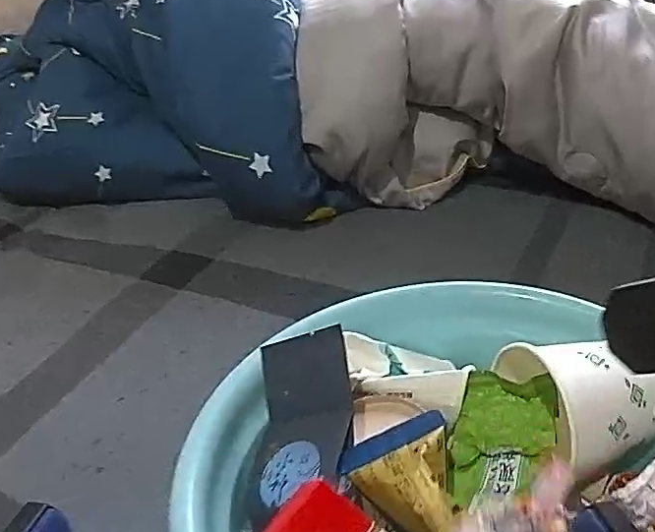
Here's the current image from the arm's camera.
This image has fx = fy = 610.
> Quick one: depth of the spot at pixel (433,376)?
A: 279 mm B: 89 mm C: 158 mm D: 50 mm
A
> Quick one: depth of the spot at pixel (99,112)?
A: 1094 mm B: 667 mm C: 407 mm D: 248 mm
B
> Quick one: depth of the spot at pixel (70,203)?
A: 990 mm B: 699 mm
B
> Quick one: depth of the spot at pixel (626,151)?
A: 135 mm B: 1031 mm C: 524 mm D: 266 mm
C
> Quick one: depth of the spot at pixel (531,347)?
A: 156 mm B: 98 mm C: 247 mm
C
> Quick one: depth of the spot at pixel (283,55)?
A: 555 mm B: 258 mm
A
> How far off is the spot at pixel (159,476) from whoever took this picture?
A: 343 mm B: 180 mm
A
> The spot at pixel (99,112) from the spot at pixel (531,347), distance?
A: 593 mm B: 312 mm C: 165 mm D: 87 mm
A
